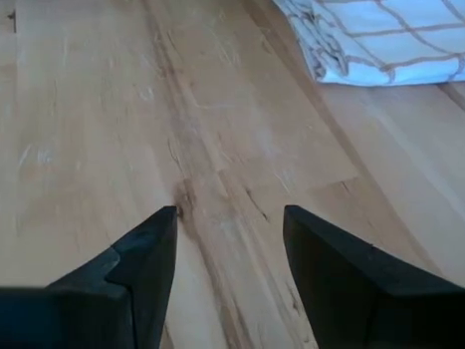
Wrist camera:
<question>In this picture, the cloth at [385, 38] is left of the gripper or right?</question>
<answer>Right.</answer>
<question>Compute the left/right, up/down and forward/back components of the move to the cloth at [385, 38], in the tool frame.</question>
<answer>Right by 16.1 centimeters; up by 6.6 centimeters; forward by 22.5 centimeters.</answer>
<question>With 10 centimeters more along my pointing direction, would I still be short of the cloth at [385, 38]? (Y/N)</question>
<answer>Y.</answer>
